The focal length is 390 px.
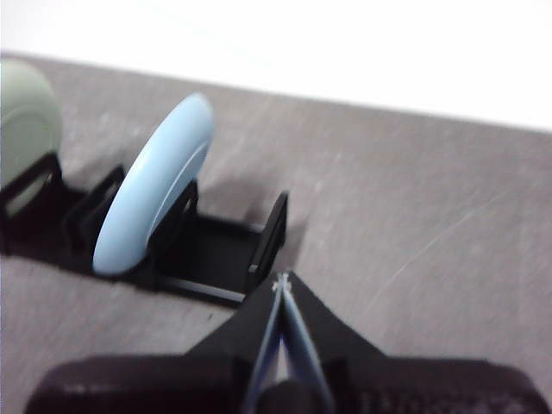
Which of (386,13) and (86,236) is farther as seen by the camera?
(386,13)

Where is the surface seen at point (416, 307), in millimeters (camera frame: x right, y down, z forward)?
(144, 110, 421)

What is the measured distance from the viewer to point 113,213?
309mm

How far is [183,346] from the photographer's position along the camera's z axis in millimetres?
381

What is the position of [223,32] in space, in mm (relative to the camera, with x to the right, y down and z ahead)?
(-115, -338, 761)

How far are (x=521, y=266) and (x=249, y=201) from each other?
35.1cm

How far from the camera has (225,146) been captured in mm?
649

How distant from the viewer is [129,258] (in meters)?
0.367

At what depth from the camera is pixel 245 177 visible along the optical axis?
0.589m

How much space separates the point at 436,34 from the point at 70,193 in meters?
0.635

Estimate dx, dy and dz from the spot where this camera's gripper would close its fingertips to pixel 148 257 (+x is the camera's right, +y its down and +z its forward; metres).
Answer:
(-0.139, 0.028, 0.270)

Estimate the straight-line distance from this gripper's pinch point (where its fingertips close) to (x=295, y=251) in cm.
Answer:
34.7

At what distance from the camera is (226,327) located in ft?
0.297

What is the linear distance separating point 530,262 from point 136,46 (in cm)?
80.8

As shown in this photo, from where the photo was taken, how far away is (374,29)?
69.3 centimetres

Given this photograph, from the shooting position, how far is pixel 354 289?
436mm

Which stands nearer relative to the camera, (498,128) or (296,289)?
(296,289)

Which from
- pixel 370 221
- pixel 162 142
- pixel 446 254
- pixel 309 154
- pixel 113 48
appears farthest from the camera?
pixel 113 48

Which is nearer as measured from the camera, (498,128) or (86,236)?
(86,236)

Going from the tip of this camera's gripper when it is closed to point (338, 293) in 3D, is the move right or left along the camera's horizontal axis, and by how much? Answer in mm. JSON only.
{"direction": "right", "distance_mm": 62}

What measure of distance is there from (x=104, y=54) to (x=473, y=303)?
853mm

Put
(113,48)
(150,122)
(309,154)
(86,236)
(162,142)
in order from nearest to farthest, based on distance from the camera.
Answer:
(162,142), (86,236), (309,154), (150,122), (113,48)

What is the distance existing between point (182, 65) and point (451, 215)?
61.4 cm

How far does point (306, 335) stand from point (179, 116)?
0.281 metres

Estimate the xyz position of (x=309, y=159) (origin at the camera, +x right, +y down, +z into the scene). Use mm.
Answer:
(43, -76, 628)

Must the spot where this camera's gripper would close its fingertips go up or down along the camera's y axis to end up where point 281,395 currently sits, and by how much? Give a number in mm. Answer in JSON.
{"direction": "down", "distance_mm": 21}

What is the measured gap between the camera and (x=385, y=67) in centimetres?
72.8
